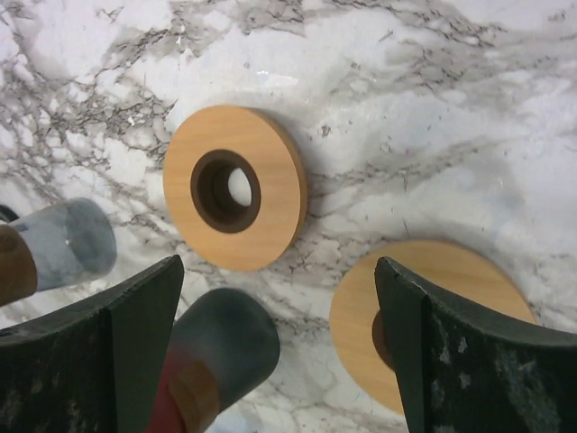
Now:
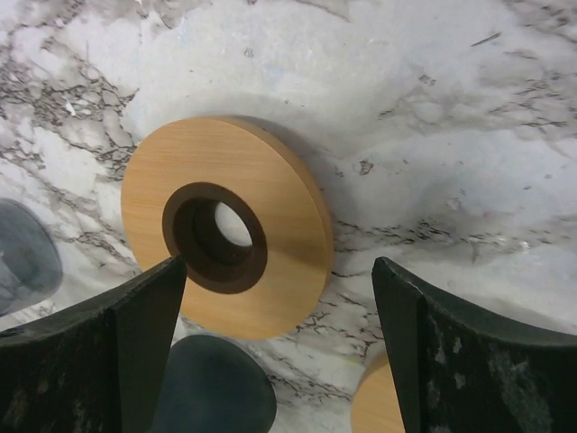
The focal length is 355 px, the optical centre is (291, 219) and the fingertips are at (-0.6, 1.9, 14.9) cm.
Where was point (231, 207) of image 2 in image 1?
[236, 165]
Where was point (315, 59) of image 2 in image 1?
[287, 63]
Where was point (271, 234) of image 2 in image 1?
[263, 180]
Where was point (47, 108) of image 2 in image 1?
[115, 123]
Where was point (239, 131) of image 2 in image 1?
[241, 112]
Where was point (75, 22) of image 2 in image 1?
[138, 62]
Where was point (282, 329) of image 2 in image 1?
[272, 256]
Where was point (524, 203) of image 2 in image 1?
[429, 139]
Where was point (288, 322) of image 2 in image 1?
[276, 249]
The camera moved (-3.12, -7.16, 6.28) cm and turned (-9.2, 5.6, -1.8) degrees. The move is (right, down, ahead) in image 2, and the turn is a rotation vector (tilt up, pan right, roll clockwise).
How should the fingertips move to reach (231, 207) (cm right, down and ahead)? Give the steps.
In image 1: (236, 165)
Lens distortion: small
Without the rotation = (236, 165) rotated by (9.2, -5.6, 1.8) degrees = (200, 100)
Disparity in y = 100 - 207 = -107 px
Pixels from centre = 100 - 219 = -119 px
Depth = (focal length * move down - pixels from centre * move ahead) / disparity = (355 * (-7.16) - (-119) * 6.28) / (-107) = (-2541.8 - (-747.32)) / (-107) = -1794.48 / (-107) = 16.8 cm
Right of the camera = (x - centre x) * depth / focal length = (231 - 291) * 16.8 / 355 = -2.8 cm
Down from the camera = (y - centre y) * depth / focal length = (207 - 219) * 16.8 / 355 = -0.6 cm
From the fingertips = (right, down, depth) - fingertips = (-2.8, -0.6, 16.8) - (-0.6, 1.9, 14.9) = (-2.2, -2.5, 1.9) cm
Is that point where the fingertips would close? no
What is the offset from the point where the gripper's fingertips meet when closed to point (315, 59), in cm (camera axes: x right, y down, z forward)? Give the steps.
In image 1: (287, 63)
Lens distortion: small
Without the rotation = (287, 63) rotated by (9.2, -5.6, 1.8) degrees = (256, -13)
Disparity in y = -13 - 59 = -72 px
Pixels from centre = -13 - 219 = -232 px
Depth = (focal length * move down - pixels from centre * move ahead) / disparity = (355 * (-7.16) - (-232) * 6.28) / (-72) = (-2541.8 - (-1456.96)) / (-72) = -1084.84 / (-72) = 15.1 cm
Right of the camera = (x - centre x) * depth / focal length = (315 - 291) * 15.1 / 355 = 1.0 cm
Down from the camera = (y - centre y) * depth / focal length = (59 - 219) * 15.1 / 355 = -6.8 cm
From the fingertips = (right, down, depth) - fingertips = (1.0, -6.8, 15.1) - (-0.6, 1.9, 14.9) = (1.6, -8.7, 0.2) cm
Is that point where the fingertips would close? no
